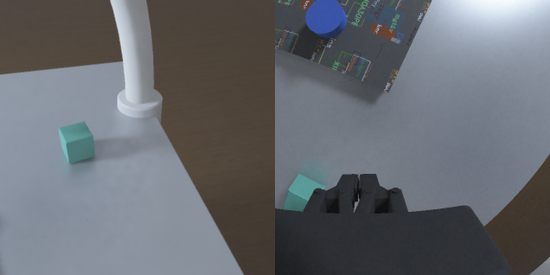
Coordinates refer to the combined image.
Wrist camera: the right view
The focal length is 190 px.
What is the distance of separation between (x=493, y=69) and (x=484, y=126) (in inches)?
3.15

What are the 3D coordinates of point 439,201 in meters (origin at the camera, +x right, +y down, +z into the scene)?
(0.046, 0.103, 0.289)

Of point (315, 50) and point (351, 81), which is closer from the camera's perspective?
point (315, 50)

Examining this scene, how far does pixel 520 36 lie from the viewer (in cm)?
22.6

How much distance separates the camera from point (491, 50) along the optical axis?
8.84 inches

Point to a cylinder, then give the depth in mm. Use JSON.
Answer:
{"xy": [326, 18], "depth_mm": 141}

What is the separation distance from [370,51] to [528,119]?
26.5 centimetres

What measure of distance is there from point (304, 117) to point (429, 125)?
162 mm

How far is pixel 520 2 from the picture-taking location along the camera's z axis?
0.208 m

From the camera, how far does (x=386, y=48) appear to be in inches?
7.32

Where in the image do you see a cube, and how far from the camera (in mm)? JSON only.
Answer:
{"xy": [300, 193], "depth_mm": 198}

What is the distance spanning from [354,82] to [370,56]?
1.52 inches

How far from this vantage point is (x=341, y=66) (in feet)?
0.598

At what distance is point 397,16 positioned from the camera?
0.176m

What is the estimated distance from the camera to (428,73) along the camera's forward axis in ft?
0.718

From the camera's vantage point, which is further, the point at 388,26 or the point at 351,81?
the point at 351,81

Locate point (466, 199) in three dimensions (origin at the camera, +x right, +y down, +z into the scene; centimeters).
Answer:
(9.5, 10.4, 29.9)

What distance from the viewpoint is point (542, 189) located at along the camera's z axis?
1622 mm
